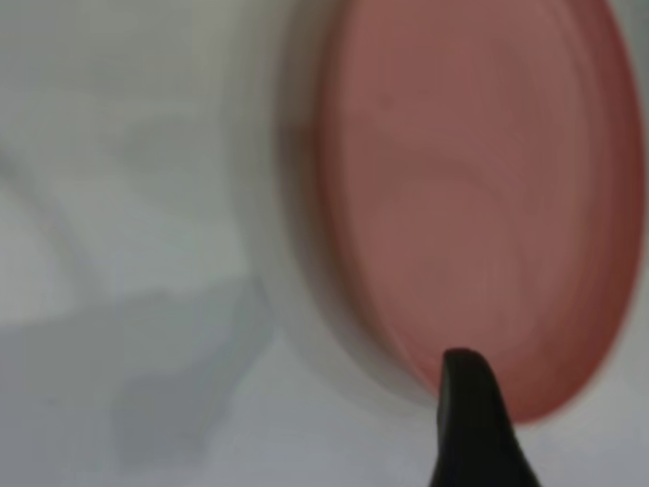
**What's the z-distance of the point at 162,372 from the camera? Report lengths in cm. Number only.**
18.3

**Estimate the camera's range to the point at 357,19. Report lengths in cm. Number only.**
22.4

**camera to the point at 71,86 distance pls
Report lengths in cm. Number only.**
16.7

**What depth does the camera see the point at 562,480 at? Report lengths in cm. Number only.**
31.7

